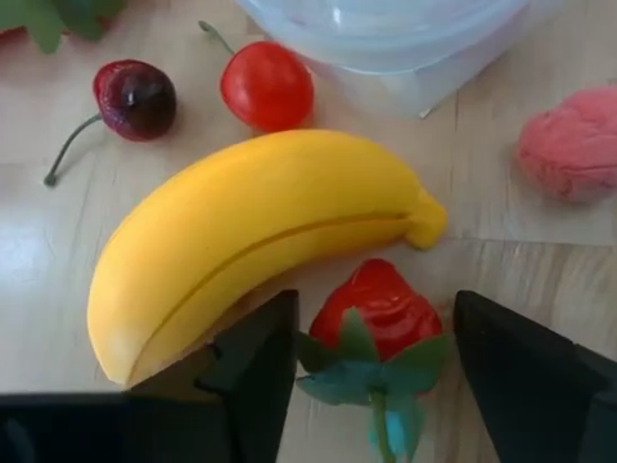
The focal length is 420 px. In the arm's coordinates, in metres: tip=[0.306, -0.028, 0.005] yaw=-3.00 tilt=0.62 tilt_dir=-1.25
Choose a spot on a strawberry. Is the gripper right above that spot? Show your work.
Strawberry: pixel (375, 313)
Where the gripper would land: (378, 307)
Gap right in the image: about 0.000 m
Gap up in the image: about -0.003 m
Image right, in the arm's axes = (cos(yaw), sin(yaw)) = (cos(-3.00), sin(-3.00)) = (-0.990, -0.141)
Image up, in the arm's axes = (-sin(yaw), cos(yaw)) = (0.141, -0.990)
Move = gap right * image right + gap up * image up = 0.000 * (-0.990, -0.141) + (-0.003) * (0.141, -0.990) = (0.000, 0.003) m
Target = tip + move = (0.306, -0.028) + (0.000, 0.003) = (0.306, -0.025) m
Length of the move = sqrt(0.000^2 + 0.003^2) = 0.003 m
Lined up (within 0.02 m)? 0.003 < 0.02, so yes
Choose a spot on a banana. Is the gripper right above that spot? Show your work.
Banana: pixel (248, 238)
Where the gripper would land: (378, 307)
Gap right in the image: about -0.028 m
Gap up in the image: about 0.013 m
Image right, in the arm's axes = (cos(yaw), sin(yaw)) = (cos(-3.00), sin(-3.00)) = (-0.990, -0.141)
Image up, in the arm's axes = (-sin(yaw), cos(yaw)) = (0.141, -0.990)
Move = gap right * image right + gap up * image up = -0.028 * (-0.990, -0.141) + 0.013 * (0.141, -0.990) = (0.030, -0.009) m
Target = tip + move = (0.306, -0.028) + (0.030, -0.009) = (0.336, -0.037) m
Length of the move = sqrt(0.030^2 + (-0.009)^2) = 0.031 m
Lined up (within 0.02 m)? 0.031 >= 0.02, so no
